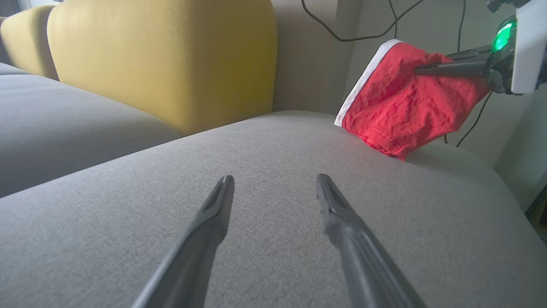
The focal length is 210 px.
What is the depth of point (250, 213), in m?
0.168
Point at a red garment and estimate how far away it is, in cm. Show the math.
Pixel: (401, 111)
Edges: (363, 72), (454, 131)
Apparent size = sqrt((454 - 363)^2 + (131 - 72)^2) = 108 px
True size ≈ 15.1 cm
Distance from the camera = focal length * true size / apparent size = 210 * 15.1 / 108 = 29.4 cm
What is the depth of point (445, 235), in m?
0.179
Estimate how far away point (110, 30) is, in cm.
59.0
